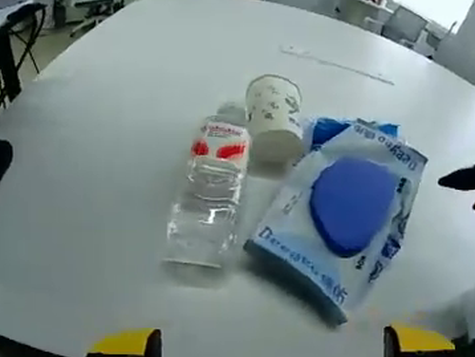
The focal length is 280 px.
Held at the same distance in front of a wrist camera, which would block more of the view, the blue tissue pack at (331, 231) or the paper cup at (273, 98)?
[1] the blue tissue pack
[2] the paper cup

1

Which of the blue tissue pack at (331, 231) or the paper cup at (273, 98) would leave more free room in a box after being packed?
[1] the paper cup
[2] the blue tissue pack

1

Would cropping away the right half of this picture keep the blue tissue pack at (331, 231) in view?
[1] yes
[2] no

2

